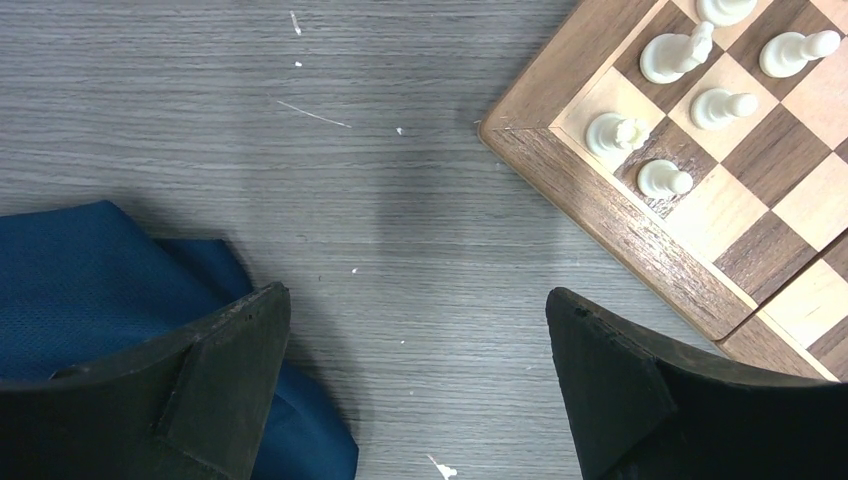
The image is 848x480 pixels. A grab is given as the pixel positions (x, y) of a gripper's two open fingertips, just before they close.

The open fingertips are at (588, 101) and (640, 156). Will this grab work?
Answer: Yes

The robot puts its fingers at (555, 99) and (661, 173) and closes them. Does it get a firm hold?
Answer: Yes

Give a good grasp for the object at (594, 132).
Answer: [[605, 181], [606, 88]]

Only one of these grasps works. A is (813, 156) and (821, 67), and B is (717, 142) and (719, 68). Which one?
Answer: B

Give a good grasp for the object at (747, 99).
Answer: [[669, 118], [768, 99]]

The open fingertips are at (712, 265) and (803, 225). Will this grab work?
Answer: No

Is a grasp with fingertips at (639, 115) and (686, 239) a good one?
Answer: No

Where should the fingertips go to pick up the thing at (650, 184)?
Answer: [[625, 198], [694, 158]]

